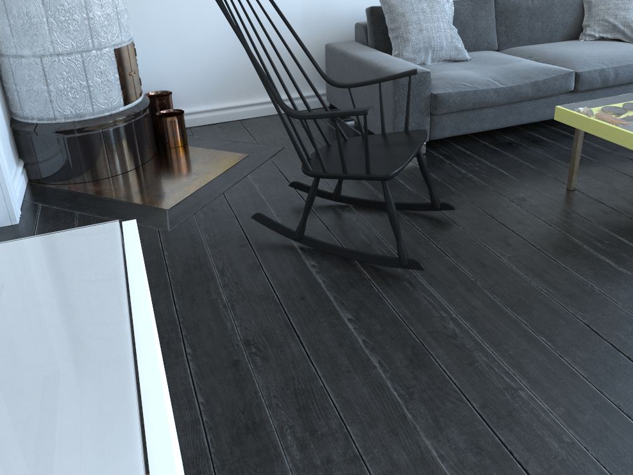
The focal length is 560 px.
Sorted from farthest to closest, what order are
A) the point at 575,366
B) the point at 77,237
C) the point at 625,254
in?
the point at 77,237, the point at 625,254, the point at 575,366

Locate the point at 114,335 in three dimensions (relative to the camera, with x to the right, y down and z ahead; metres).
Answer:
(-3.30, 1.59, 9.46)

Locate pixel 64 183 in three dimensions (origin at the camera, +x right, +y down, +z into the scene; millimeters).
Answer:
(-1342, -287, 2989)

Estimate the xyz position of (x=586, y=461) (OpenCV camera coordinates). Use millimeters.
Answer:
(644, 531, 1419)

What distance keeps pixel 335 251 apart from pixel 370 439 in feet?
2.90

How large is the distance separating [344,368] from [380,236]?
2.57 feet

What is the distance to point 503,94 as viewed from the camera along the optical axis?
310 cm

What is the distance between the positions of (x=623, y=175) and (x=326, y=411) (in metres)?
2.08

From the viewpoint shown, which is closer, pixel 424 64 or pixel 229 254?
pixel 229 254

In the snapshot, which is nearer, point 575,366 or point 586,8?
point 575,366

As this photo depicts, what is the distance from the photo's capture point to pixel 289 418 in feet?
5.15

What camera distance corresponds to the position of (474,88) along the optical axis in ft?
9.99

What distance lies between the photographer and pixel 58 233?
9583mm

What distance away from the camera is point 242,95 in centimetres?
379

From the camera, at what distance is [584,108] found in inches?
395

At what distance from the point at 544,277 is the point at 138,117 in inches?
87.6

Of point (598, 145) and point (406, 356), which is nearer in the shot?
point (406, 356)

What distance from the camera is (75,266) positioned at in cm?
958

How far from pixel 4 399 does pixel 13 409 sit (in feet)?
0.63

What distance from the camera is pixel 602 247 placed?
7.33 feet

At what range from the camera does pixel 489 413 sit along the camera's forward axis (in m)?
1.55

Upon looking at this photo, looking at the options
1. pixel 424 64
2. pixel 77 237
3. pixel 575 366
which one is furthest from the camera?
pixel 77 237

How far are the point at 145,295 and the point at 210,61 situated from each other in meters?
3.10
